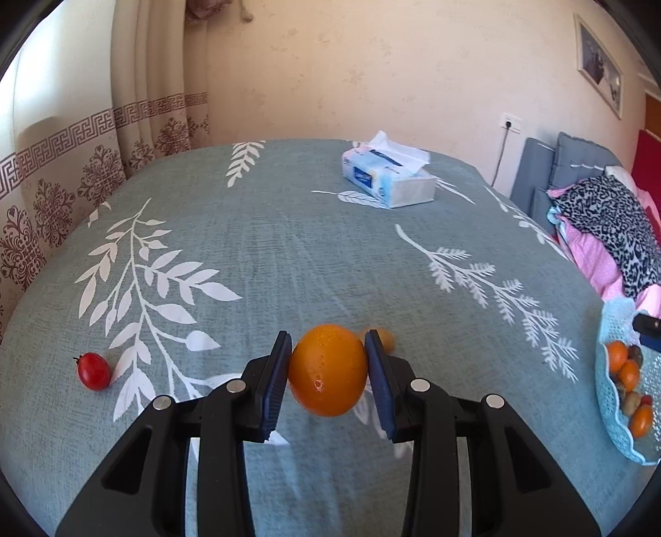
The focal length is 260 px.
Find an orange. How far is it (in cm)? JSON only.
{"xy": [329, 358], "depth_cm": 10.2}
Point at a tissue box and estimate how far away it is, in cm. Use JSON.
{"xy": [368, 168], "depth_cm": 33.1}
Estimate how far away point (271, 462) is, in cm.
11.3
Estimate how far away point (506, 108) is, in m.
0.907
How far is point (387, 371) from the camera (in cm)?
8.7
